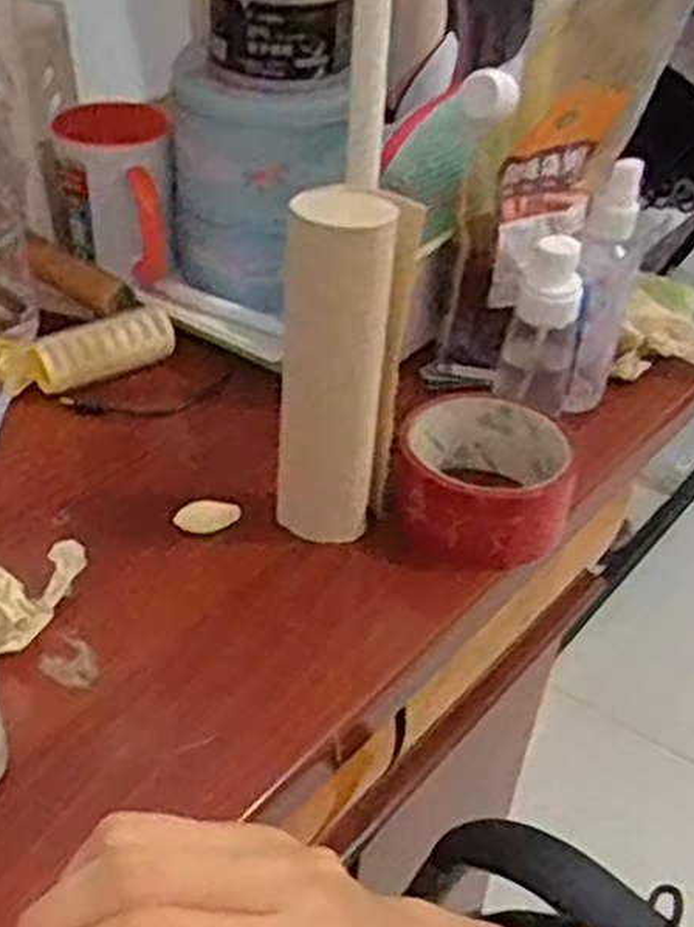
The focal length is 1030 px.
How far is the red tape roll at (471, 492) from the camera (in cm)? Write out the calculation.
Opposite edges: (390, 482), (573, 482)
Actual span: about 9.4 cm
Span in pixels = 573 - 390 = 183 px
Depth = focal length * actual span / span in pixels = 1030 * 9.4 / 183 = 52.9 cm
